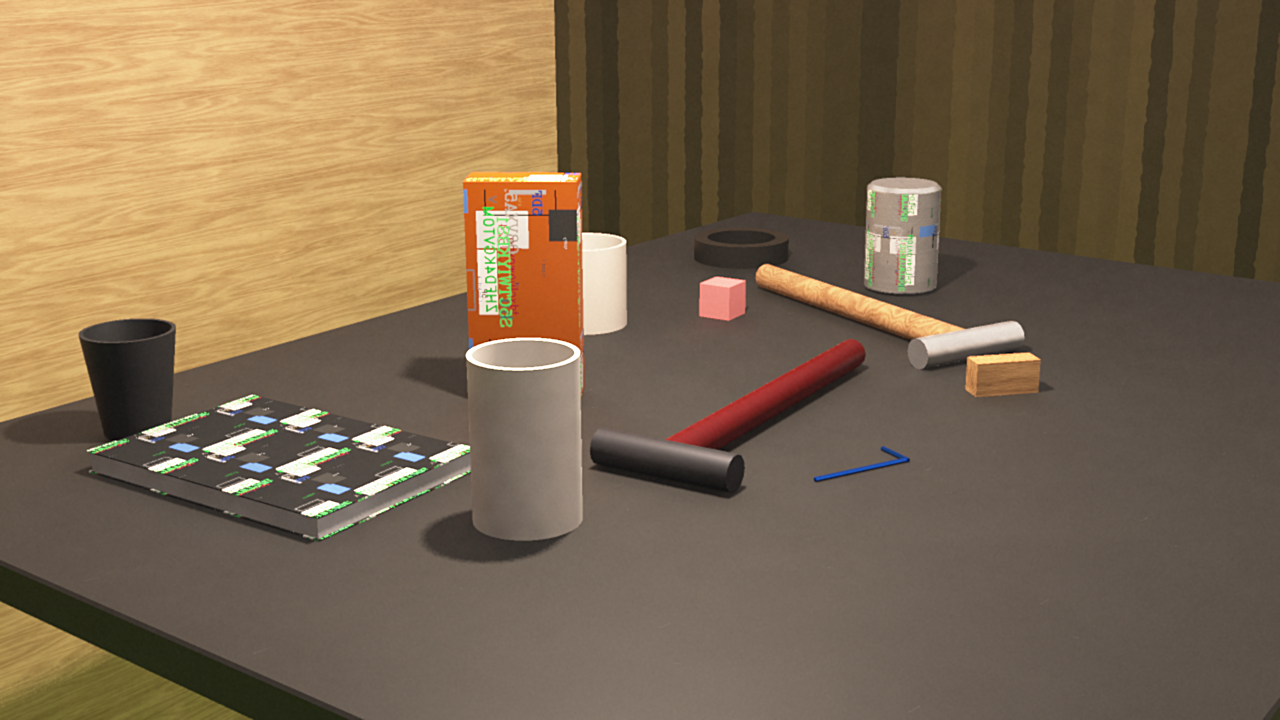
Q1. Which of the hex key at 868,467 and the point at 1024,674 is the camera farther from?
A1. The hex key at 868,467.

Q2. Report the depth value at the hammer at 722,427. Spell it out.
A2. One hundred fourteen centimetres.

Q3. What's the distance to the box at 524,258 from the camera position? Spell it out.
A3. One hundred twenty-three centimetres.

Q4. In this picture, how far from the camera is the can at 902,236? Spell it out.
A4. One hundred fifty-seven centimetres.

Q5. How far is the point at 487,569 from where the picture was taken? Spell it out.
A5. Ninety-five centimetres.

